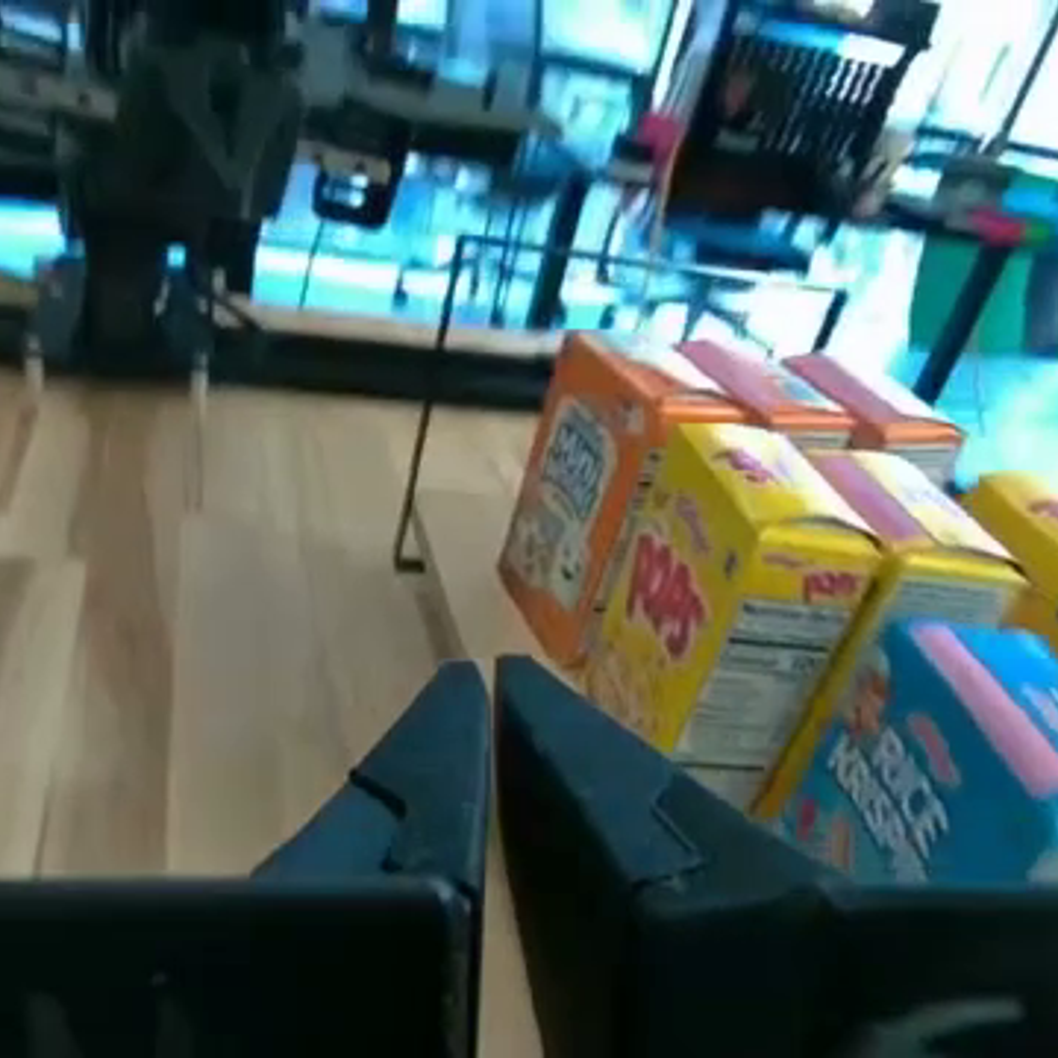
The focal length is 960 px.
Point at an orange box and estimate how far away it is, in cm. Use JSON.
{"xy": [630, 386], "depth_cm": 34.5}
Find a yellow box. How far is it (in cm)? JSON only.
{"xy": [753, 556], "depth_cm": 26.7}
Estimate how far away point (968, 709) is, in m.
0.213
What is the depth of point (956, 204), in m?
2.688
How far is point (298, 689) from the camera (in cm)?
42.7
